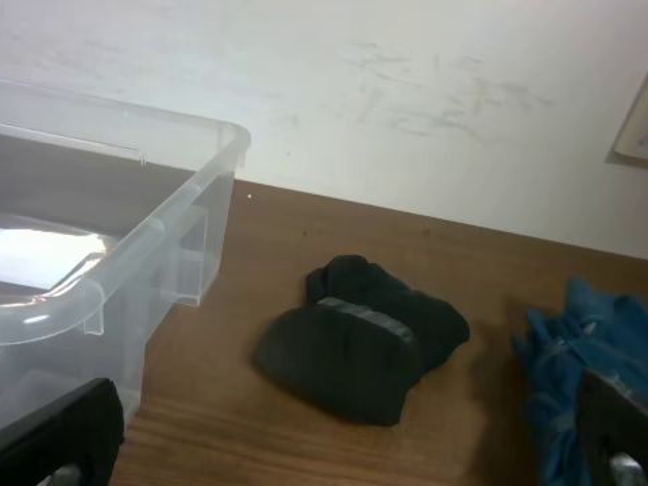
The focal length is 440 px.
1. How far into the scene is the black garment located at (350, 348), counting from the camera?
~0.301 meters
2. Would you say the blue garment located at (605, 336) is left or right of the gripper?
right
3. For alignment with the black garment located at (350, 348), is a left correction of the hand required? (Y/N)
N
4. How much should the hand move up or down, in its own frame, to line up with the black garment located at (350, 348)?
down by 0.121 meters
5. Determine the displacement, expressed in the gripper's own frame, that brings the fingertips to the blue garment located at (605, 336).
right by 0.217 meters, then down by 0.141 meters, then forward by 0.212 meters
